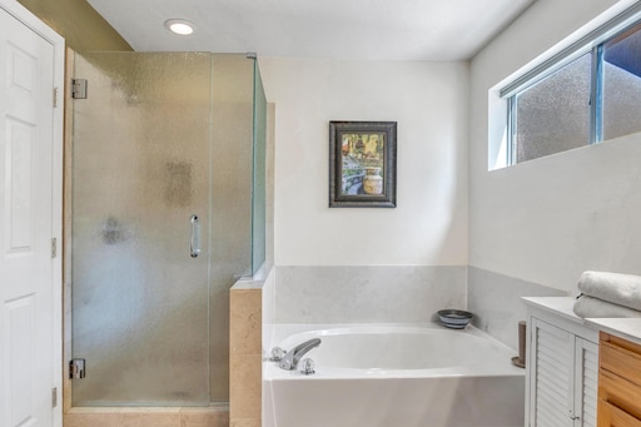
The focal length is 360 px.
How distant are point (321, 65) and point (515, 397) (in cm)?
244

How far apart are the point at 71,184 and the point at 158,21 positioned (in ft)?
3.72

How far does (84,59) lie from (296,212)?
152 centimetres

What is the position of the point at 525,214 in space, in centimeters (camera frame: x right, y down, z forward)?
(120, 1, 215)

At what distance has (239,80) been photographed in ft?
6.39

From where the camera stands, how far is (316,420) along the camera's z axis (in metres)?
1.77

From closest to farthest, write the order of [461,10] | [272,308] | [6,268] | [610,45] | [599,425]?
1. [599,425]
2. [6,268]
3. [610,45]
4. [461,10]
5. [272,308]

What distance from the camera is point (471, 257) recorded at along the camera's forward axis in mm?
2713

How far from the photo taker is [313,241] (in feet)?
8.80

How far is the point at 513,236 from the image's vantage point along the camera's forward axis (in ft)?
7.35

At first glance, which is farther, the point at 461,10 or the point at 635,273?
the point at 461,10

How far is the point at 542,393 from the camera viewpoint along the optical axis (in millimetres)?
1443

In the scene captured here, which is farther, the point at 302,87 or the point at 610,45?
the point at 302,87

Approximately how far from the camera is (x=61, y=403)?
175 centimetres

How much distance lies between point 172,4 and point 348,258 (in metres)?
1.93

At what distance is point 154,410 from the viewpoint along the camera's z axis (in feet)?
5.96

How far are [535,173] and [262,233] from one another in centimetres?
167

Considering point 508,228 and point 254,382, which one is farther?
point 508,228

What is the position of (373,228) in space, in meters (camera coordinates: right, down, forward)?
(0.40, 0.12, 2.71)

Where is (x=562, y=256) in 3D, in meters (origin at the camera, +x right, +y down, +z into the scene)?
(1.23, 0.22, 1.85)

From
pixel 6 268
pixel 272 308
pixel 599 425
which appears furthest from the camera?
pixel 272 308

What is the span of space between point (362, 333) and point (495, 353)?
2.78 feet

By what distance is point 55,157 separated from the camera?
5.70 ft
